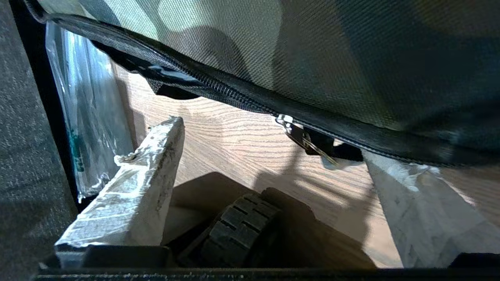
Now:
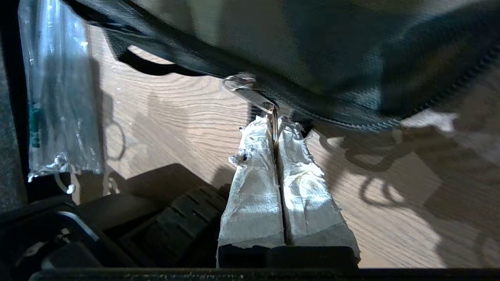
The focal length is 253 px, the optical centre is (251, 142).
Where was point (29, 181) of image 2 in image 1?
[79, 202]
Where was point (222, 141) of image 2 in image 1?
[259, 146]
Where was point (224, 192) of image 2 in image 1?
[266, 196]
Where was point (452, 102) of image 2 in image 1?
out of view
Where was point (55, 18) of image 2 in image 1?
[79, 46]
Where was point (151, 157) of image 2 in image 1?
[189, 168]
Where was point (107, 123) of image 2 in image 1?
[141, 139]
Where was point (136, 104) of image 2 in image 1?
[167, 118]
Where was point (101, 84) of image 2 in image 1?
[130, 103]
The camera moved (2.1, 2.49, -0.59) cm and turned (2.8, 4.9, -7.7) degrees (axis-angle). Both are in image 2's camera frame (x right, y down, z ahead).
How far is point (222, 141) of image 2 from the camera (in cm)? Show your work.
In image 1: (259, 146)
Lens distortion: small
Corrected for the turn = (259, 146) rotated by (-2.8, -4.9, 7.7) degrees = (236, 158)
Disparity in y = 158 − 141 = 17 px
Pixels from centre = 158 − 142 = 16 px
Depth = (focal length × move down − pixels from centre × move ahead) / disparity = (253 × 2.49 − 16 × (-0.59)) / 17 = (629.97 − (-9.44)) / 17 = 639.41 / 17 = 37.6 cm
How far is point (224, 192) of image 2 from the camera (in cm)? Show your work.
In image 1: (266, 196)
Lens distortion: small
Corrected for the turn = (266, 196) rotated by (-2.8, -4.9, 7.7) degrees = (236, 209)
Disparity in y = 209 − 192 = 17 px
Pixels from centre = 209 − 142 = 67 px
Depth = (focal length × move down − pixels from centre × move ahead) / disparity = (253 × 2.49 − 67 × (-0.59)) / 17 = (629.97 − (-39.53)) / 17 = 669.5 / 17 = 39.4 cm
